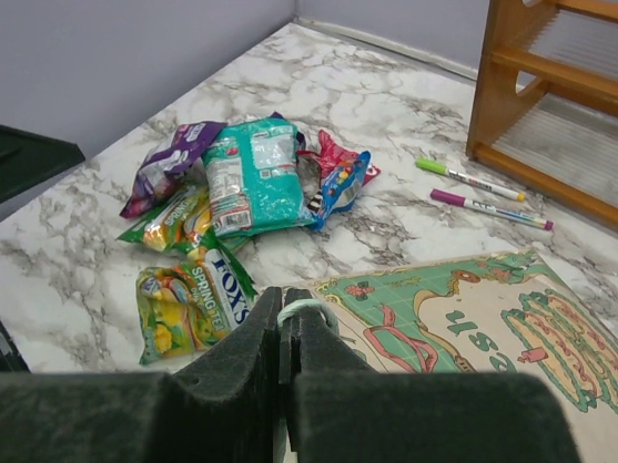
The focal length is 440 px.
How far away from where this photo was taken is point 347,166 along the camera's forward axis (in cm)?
54.5

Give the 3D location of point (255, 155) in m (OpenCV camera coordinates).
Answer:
(-0.067, -0.095, 0.553)

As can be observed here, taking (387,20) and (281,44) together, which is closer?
(387,20)

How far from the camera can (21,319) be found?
1.778 feet

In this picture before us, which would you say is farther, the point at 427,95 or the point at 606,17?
the point at 427,95

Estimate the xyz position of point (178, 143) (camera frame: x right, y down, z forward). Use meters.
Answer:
(-0.174, -0.117, 0.581)

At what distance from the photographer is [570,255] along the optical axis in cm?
47.3

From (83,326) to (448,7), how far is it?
678 mm

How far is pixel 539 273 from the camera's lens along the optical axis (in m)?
0.326

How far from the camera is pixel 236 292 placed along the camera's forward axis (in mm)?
455

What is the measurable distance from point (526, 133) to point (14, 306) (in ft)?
2.345

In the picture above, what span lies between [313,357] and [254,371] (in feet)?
0.043

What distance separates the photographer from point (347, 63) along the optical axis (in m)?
0.760

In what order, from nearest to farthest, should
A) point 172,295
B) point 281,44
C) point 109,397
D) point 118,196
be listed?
point 109,397, point 172,295, point 118,196, point 281,44

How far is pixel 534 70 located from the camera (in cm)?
42.8

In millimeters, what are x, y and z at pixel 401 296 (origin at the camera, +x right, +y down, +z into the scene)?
(54, 38, 256)

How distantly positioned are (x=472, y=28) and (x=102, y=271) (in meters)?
0.634

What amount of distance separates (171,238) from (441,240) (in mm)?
324

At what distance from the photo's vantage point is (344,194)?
21.04 inches

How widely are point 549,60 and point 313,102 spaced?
1.189 ft

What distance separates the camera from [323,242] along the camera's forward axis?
538mm

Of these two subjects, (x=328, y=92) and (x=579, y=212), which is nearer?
(x=579, y=212)

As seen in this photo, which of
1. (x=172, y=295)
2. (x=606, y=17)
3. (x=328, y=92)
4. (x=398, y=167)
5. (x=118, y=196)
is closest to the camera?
(x=172, y=295)
